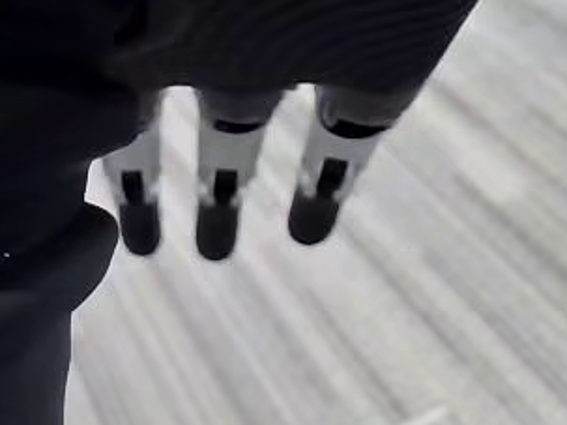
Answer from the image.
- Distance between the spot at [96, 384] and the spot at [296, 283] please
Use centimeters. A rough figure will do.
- ~25 centimeters
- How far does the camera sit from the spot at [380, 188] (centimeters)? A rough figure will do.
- It's 68 centimeters away.
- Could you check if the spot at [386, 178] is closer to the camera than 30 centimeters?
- no
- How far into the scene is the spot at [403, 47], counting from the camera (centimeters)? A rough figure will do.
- Approximately 8 centimeters.
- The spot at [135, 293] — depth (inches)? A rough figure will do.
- The spot at [135, 293] sits about 26 inches away.
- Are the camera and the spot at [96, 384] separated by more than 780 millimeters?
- no
